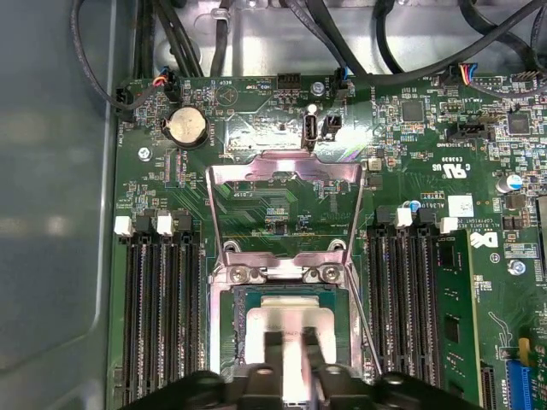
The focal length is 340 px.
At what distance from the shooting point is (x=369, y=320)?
17.0cm

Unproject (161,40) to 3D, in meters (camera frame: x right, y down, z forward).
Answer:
(-0.068, -0.104, 0.209)

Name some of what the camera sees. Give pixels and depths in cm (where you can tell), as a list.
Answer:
- cpu cover [286, 169]
- green memory stick [453, 317]: 15.4 cm
- thin wire locking lever [367, 328]

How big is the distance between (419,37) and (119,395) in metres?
0.261

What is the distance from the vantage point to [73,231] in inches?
5.85

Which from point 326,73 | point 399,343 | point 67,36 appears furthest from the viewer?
point 326,73

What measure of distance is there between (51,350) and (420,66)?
23.8 centimetres

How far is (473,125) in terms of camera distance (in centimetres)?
17.4

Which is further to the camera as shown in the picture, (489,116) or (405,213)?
(489,116)

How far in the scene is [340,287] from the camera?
0.562ft

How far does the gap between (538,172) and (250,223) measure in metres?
0.157

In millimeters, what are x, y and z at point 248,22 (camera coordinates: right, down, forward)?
(-15, -115, 209)

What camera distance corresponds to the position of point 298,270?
0.170 meters

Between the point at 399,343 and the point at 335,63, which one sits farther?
the point at 335,63

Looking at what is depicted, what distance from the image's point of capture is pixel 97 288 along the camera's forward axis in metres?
0.167

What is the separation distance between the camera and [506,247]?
0.176 metres

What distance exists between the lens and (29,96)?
123mm

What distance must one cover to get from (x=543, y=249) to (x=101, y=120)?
9.46 inches
